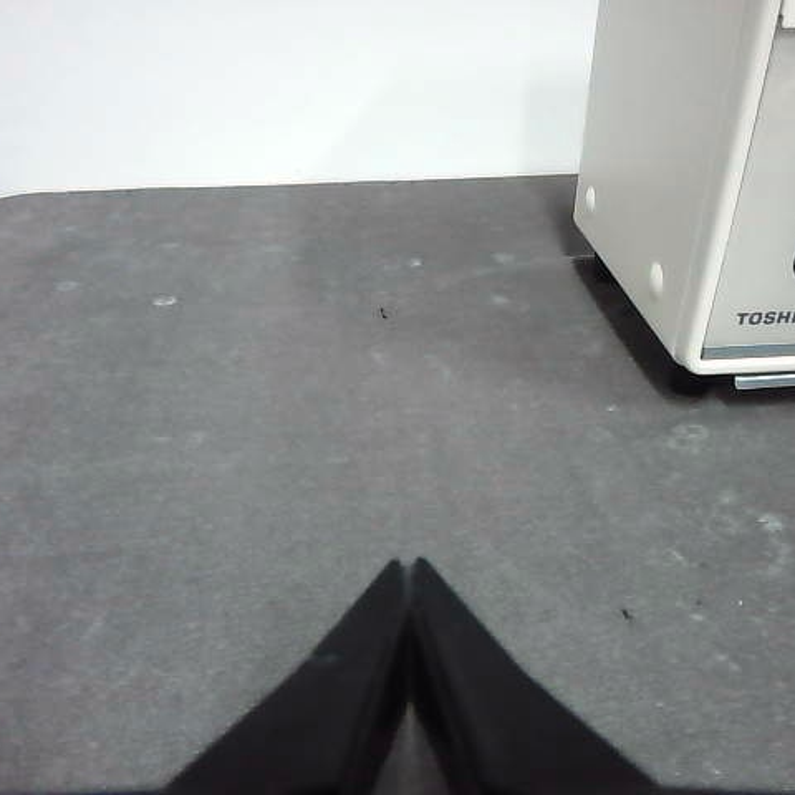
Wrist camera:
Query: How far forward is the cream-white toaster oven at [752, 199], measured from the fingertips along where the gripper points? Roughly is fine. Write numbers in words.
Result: Nine inches
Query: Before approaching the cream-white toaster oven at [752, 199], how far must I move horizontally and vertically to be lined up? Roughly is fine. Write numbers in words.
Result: Six inches right, then two inches up
